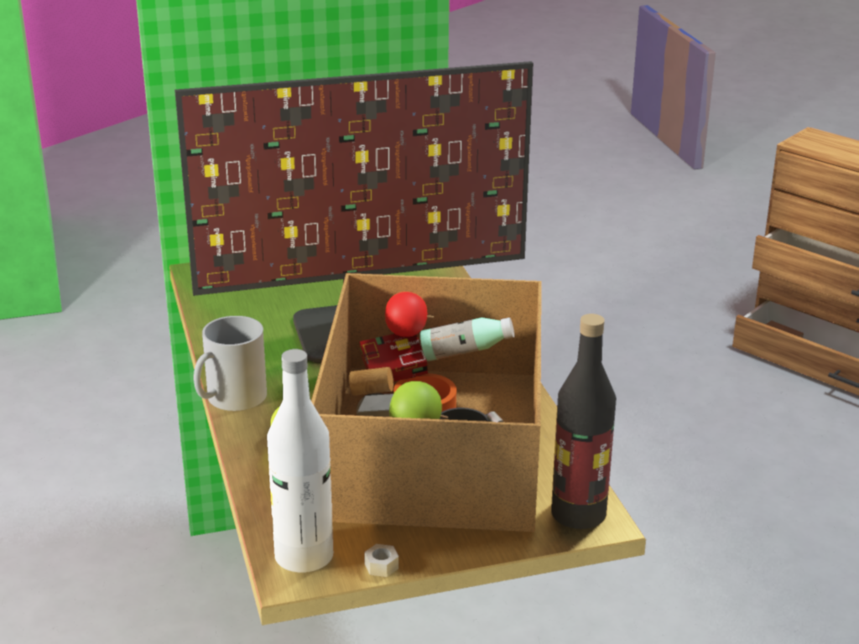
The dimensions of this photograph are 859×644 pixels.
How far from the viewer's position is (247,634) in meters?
2.586

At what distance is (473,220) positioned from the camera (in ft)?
7.453

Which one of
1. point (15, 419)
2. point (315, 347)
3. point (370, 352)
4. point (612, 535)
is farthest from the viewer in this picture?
point (15, 419)

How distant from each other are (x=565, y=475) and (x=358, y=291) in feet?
1.631

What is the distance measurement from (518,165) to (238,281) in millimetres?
486

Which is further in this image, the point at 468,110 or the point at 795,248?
the point at 795,248

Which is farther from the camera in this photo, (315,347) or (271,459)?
(315,347)

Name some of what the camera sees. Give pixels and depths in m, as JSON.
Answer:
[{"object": "box", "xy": [395, 355], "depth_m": 2.096}]

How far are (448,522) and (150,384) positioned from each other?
5.398 ft

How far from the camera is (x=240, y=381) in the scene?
2090mm

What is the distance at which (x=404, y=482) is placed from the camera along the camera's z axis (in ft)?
6.020

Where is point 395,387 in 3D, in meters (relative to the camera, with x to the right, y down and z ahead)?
(-0.051, 0.098, 2.077)

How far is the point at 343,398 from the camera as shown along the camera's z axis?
84.05 inches

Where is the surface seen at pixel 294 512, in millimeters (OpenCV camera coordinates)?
(-169, 239, 1738)

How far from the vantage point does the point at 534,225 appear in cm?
413.8

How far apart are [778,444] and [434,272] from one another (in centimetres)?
106.2

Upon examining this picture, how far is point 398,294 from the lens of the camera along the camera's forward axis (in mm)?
2099

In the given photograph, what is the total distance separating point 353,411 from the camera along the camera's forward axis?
6.918 ft
